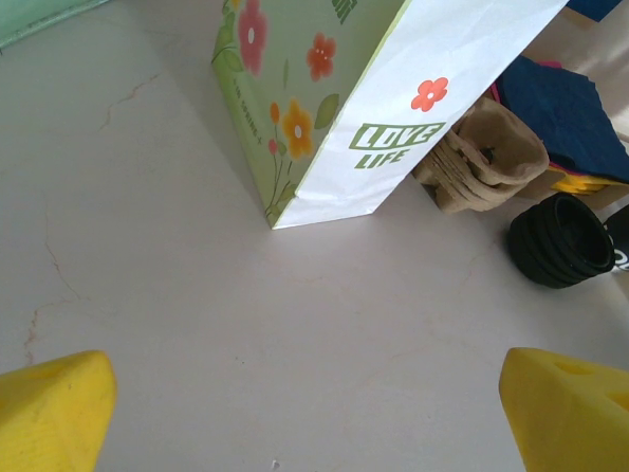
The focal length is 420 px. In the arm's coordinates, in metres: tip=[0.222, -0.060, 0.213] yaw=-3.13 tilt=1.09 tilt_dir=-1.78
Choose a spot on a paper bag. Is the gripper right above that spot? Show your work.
Paper bag: at (384, 91)
Where the gripper would land: (179, 451)
Error right in the picture ≈ 0.068 m
Error up in the picture ≈ 0.173 m
Picture right, in the arm's axes = (cos(yaw), sin(yaw)) = (cos(-3.13), sin(-3.13)) = (-1.000, -0.012)
Picture up, in the arm's axes = (-sin(yaw), cos(yaw)) = (0.012, -1.000)
Move = error right · picture right + error up · picture up = 0.068 · (-1.000, -0.012) + 0.173 · (0.012, -1.000) = (-0.066, -0.174) m
Target = tip + move = (0.222, -0.060) + (-0.066, -0.174) = (0.156, -0.234) m
Length of the move = √((-0.066)² + (-0.174)²) = 0.186 m
Lined up (within 0.02 m)? 0.186 ≥ 0.02, so no
